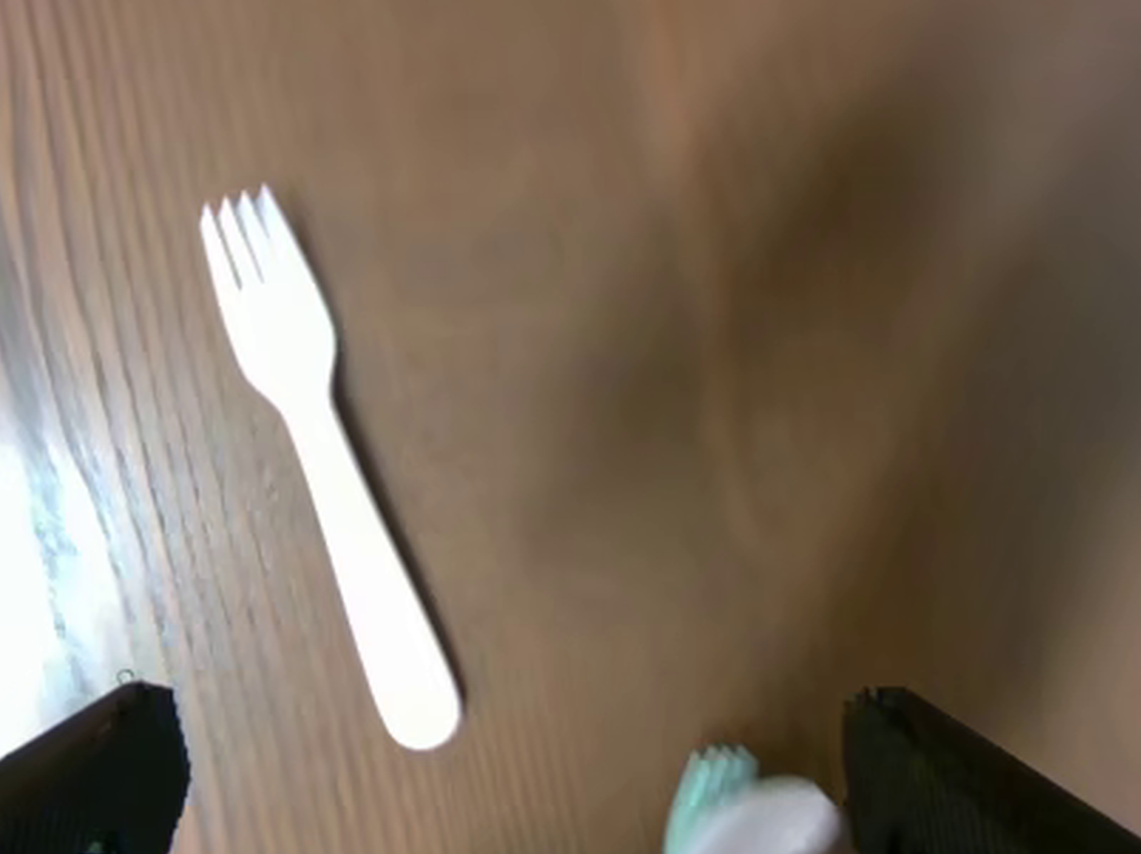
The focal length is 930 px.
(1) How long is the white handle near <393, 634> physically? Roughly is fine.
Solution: Maybe 10 centimetres.
